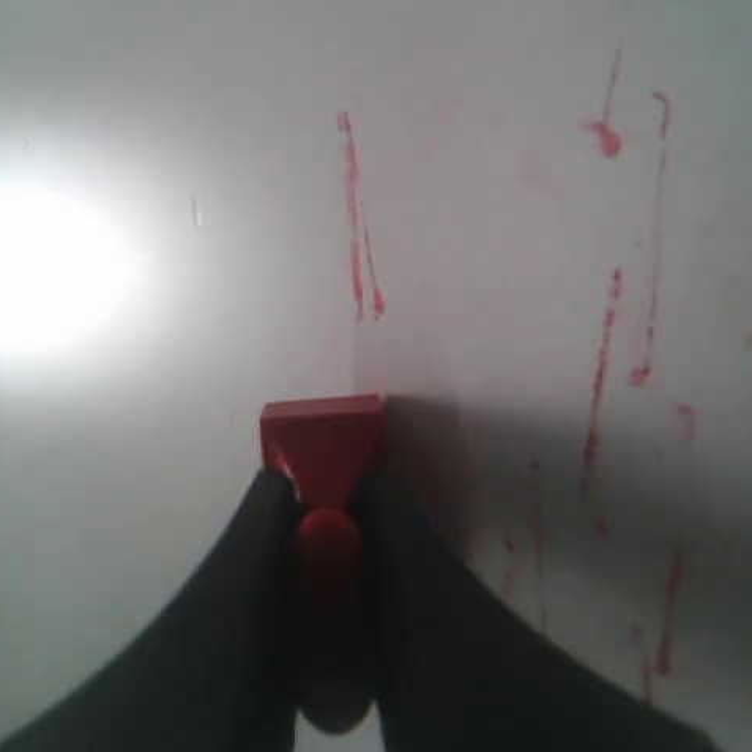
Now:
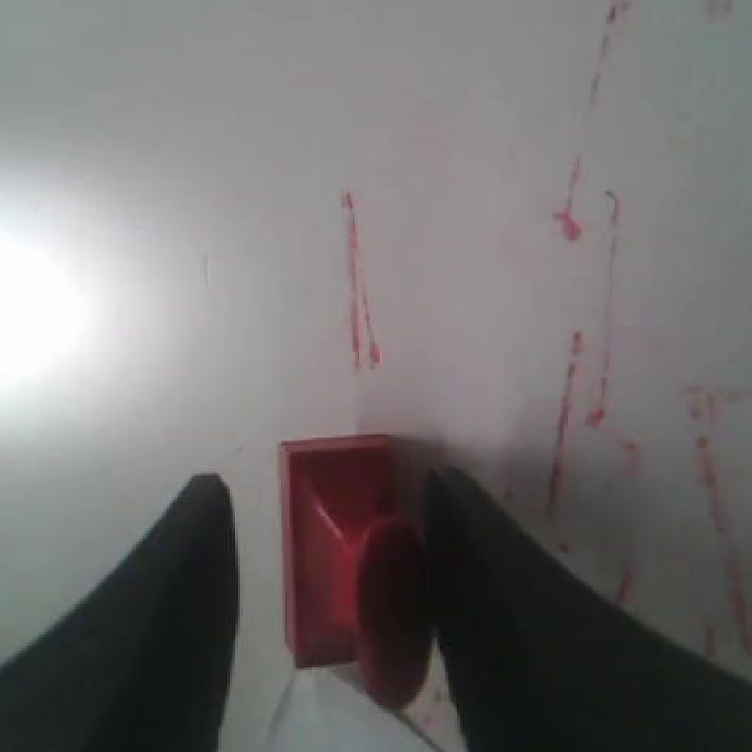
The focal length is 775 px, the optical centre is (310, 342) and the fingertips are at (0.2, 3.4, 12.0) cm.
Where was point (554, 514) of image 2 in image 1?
[589, 490]
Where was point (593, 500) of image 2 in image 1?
[638, 474]
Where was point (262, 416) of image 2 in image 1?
[257, 375]
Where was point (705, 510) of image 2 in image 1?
out of view
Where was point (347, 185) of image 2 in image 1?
[345, 103]
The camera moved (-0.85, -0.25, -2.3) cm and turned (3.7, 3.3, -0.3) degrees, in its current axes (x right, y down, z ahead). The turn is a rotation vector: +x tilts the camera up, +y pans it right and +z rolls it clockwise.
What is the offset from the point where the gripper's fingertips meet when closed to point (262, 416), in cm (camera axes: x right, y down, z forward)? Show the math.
Match in image 1: (257, 375)
Lens distortion: small
With the camera's turn undone = (257, 375) rotated by (-3.7, -3.3, 0.3) degrees = (211, 425)
Disparity in x = 211 − 262 = -51 px
Pixels from centre = 211 − 310 = -99 px
Depth = (focal length × move right − pixels from centre × move ahead) / disparity = (775 × (-0.85) − (-99) × (-2.3)) / (-51) = (-658.75 − 227.7) / (-51) = -886.45 / (-51) = 17.4 cm
Right of the camera = (x − centre x) × depth / focal length = (262 − 310) × 17.4 / 775 = -1.1 cm
Down from the camera = (y − centre y) × depth / focal length = (416 − 342) × 17.4 / 775 = 1.7 cm
From the fingertips = (right, down, depth) − fingertips = (-1.1, 1.7, 17.4) − (0.2, 3.4, 12.0) = (-1.3, -1.7, 5.4) cm
Between the fingers? no
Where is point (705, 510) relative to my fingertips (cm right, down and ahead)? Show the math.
Match in image 1: out of view, so can't triangulate
Depth by eye ≈ 11.3 cm
Right of the camera = (x − centre x) × depth / focal length = (705 − 310) × 11.3 / 775 = 5.8 cm
Down from the camera = (y − centre y) × depth / focal length = (510 − 342) × 11.3 / 775 = 2.4 cm
From the fingertips = (right, down, depth) − fingertips = (5.8, 2.4, 11.3) − (0.2, 3.4, 12.0) = (5.6, -1.0, -0.7) cm
Between the fingers? no
